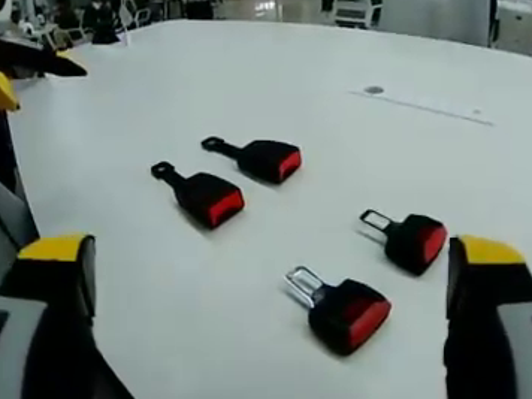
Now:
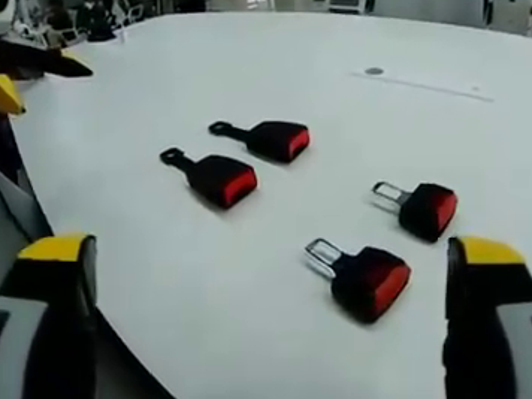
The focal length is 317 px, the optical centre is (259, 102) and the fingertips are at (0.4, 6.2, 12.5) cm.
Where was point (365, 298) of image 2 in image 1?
[342, 330]
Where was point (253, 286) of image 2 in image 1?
[232, 310]
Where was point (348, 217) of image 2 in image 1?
[333, 244]
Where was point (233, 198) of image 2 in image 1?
[219, 218]
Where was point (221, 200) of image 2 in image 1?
[207, 220]
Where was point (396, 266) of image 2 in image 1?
[376, 301]
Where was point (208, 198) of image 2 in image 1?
[195, 216]
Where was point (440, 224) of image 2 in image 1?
[426, 258]
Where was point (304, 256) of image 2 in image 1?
[284, 283]
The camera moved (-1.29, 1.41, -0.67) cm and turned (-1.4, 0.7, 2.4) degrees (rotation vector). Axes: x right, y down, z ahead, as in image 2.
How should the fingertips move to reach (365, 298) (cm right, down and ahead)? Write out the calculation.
Same point in image 1: (342, 330)
Lens distortion: noticeable, but triangulation still works here
With the camera's turn undone = (342, 330) rotated by (1.4, -0.7, -2.4) degrees = (346, 314)
Parallax in x = 346 - 365 = -19 px
Pixels from centre = 346 - 259 = 87 px
Depth = (focal length · move right - pixels from centre · move ahead) / parallax = (317 · (-1.29) - 87 · (-0.67)) / (-19) = (-408.93 - (-58.29)) / (-19) = -350.64 / (-19) = 18.5 cm
Right of the camera ≈ 7.5 cm
Down from the camera ≈ 13.9 cm
Offset = (right, down, depth) - fingertips = (7.5, 13.9, 18.5) - (0.4, 6.2, 12.5) = (7.1, 7.7, 6.0) cm
Between the fingers? no
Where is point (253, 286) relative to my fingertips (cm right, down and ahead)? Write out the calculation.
Same point in image 1: (232, 310)
Lens distortion: too large to triangulate
Depth ≈ 22.6 cm
Right of the camera ≈ -0.5 cm
Down from the camera ≈ 14.9 cm
Offset = (right, down, depth) - fingertips = (-0.5, 14.9, 22.6) - (0.4, 6.2, 12.5) = (-0.9, 8.7, 10.1) cm
Between the fingers? no
